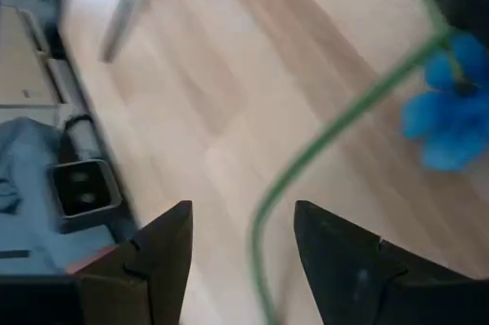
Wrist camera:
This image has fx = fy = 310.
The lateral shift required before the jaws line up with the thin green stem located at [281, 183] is 0.020 meters to the right.
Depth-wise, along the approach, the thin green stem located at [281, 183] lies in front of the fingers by 0.026 meters.
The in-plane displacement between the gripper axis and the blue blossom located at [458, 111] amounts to 0.057 meters to the right and 0.039 meters up.
